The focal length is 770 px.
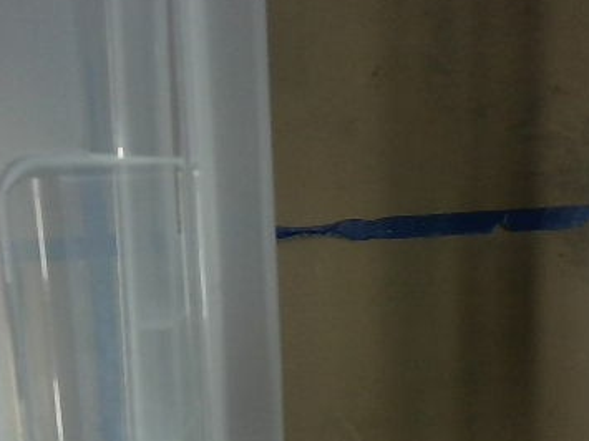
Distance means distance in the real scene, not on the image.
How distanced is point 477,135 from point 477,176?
1.8cm

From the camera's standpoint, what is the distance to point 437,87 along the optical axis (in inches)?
13.06

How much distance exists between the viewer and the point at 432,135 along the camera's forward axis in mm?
334

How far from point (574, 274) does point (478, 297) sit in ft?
0.144

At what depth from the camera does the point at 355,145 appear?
1.094 ft

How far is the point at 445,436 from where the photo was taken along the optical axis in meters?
0.354

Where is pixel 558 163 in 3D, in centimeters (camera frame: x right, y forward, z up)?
(11.4, 33.8, 2.5)

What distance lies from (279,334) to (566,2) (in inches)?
7.33

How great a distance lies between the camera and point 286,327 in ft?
1.127

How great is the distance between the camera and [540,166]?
33.8 centimetres

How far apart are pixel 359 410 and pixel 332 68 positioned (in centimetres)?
15.4

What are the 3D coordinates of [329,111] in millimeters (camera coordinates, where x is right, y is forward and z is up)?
(15, 331, 46)

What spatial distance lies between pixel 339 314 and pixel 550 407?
10.8 cm

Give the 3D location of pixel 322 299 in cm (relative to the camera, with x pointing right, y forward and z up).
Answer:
(1.3, 34.2, -3.5)

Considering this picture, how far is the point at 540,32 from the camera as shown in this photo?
330 mm

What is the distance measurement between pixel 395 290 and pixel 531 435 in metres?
0.096

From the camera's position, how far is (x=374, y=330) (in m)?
0.345

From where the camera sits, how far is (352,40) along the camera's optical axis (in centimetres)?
32.8
